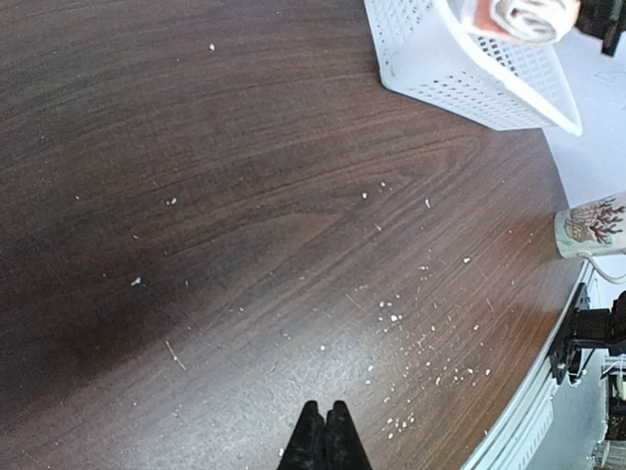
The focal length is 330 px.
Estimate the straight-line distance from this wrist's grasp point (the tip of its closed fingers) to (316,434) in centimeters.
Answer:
2.0

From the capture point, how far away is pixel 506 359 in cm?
30.2

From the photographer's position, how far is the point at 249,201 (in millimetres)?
190

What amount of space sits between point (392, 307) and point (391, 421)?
87 mm

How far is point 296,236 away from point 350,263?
0.139 feet

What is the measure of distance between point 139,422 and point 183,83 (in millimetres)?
198

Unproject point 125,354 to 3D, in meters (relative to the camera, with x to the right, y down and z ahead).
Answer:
(-0.101, 0.057, 0.143)

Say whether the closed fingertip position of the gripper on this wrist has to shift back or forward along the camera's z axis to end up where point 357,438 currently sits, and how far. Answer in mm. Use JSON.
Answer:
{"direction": "back", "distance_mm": 22}

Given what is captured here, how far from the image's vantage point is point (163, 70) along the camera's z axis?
0.171 m

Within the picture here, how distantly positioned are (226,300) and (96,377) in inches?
3.34

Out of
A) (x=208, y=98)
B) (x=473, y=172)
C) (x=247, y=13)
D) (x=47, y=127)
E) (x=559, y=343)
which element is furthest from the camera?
(x=559, y=343)

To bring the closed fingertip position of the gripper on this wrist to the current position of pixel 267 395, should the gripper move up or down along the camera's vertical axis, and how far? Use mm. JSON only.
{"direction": "down", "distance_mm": 35}

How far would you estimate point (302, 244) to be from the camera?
0.203m

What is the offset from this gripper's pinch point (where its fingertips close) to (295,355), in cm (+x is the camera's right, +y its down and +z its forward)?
(-1.6, 1.4, 9.7)

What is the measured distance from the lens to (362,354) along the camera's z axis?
213 mm

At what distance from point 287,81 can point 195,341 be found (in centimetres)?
18.1

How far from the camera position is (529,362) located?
0.330 m

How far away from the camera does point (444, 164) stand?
0.944 feet

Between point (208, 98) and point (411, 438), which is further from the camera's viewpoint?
point (411, 438)

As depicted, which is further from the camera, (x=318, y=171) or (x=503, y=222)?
(x=503, y=222)

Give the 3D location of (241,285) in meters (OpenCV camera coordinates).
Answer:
(-0.045, 0.023, 0.180)

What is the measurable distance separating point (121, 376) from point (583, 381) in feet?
2.243

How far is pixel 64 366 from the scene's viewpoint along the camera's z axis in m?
0.125

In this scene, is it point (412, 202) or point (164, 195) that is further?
point (412, 202)

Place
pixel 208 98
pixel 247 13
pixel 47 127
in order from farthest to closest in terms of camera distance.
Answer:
pixel 247 13 > pixel 208 98 > pixel 47 127

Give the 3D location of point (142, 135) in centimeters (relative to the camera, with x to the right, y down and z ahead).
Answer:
(-10.2, -6.2, 16.2)

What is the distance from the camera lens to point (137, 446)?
0.136 metres
